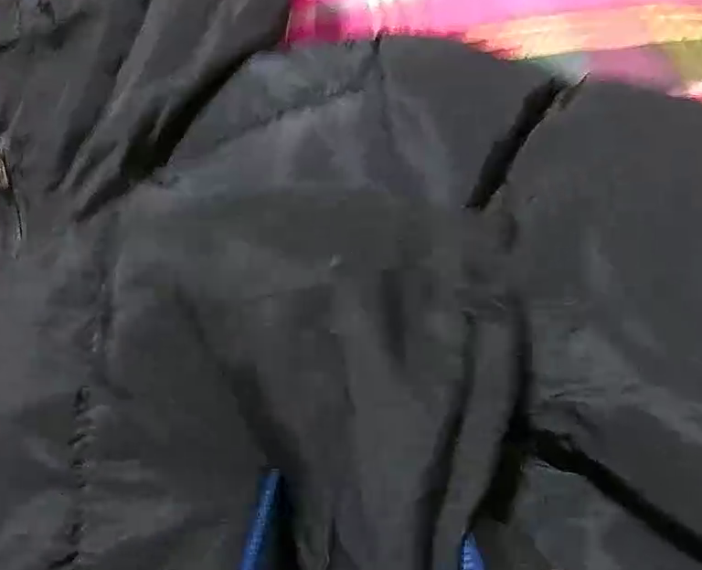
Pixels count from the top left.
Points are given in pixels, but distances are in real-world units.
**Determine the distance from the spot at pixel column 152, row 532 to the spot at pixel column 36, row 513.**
about 4.0 cm

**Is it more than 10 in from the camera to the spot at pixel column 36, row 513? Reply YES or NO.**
NO

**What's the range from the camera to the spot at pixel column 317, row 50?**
about 20.0 cm

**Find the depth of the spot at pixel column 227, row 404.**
about 12.1 cm

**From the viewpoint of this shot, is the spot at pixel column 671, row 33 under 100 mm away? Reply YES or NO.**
NO

